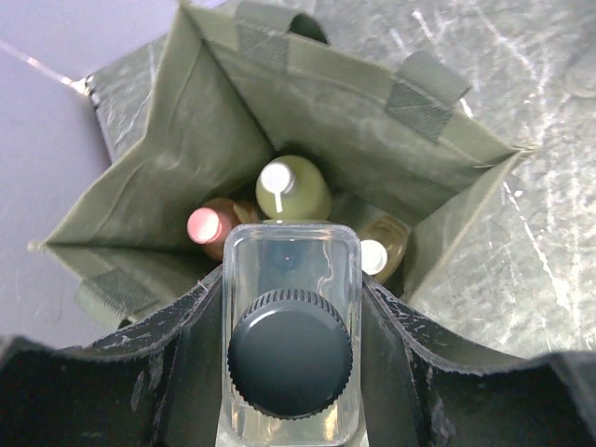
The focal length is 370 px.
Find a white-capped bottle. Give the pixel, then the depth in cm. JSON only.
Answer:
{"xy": [384, 244], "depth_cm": 34.3}

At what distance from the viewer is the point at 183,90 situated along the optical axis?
268 millimetres

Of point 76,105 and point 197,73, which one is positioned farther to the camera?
point 76,105

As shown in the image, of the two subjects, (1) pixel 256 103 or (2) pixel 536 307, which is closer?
(1) pixel 256 103

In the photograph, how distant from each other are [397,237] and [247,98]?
0.197 meters

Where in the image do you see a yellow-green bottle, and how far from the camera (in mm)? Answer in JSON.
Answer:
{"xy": [293, 189], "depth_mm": 383}

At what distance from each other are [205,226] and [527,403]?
0.305 m

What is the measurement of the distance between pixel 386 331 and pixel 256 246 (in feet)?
0.176

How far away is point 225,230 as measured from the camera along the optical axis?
33.2 centimetres

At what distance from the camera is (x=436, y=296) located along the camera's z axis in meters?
0.468

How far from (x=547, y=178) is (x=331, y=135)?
31.6 centimetres

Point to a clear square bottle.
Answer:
(291, 354)

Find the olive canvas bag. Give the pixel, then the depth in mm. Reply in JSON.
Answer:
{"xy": [186, 140], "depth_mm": 293}

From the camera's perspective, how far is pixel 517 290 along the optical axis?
45.1 cm

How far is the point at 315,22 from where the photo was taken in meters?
0.256

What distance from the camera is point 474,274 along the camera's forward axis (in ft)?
1.516

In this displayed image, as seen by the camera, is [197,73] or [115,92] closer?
[197,73]

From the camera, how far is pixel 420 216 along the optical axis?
1.270 ft

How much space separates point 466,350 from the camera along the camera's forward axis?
71 millimetres

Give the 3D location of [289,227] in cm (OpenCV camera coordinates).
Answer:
(-0.3, 0.1, 12.4)

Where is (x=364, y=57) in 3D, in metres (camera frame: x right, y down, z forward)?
(0.096, -0.241, 0.518)

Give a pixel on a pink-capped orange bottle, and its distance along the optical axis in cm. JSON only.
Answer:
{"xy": [207, 223], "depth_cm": 31.9}
